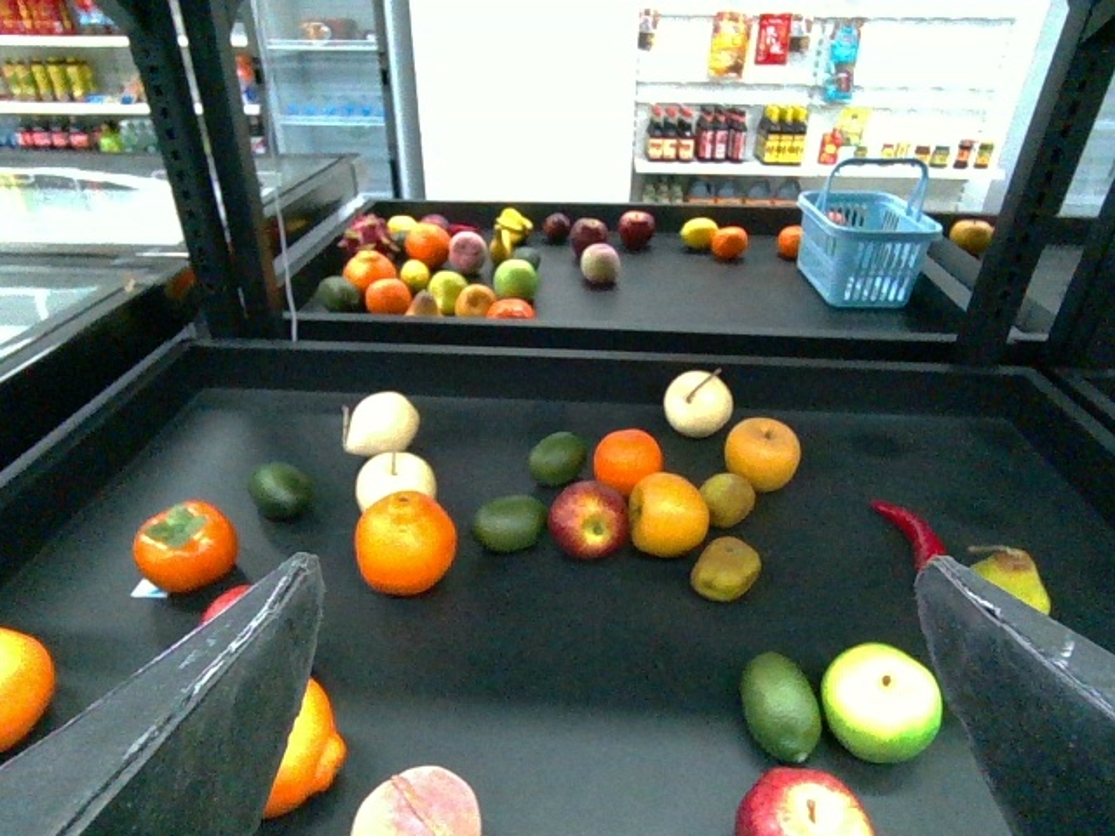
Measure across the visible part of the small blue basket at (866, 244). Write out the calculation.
True span ≈ 28.7 cm
Edges: (802, 233), (941, 233)
Span in pixels = 941 - 802 = 139 px
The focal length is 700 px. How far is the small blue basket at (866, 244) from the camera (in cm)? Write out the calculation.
Depth = focal length * true span / span in pixels = 700 * 28.7 / 139 = 144.5 cm
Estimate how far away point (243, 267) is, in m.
0.99
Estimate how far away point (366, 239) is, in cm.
150.1
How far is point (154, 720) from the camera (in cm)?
6.7
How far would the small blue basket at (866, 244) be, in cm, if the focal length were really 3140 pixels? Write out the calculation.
Depth = focal length * true span / span in pixels = 3140 * 28.7 / 139 = 648.3 cm
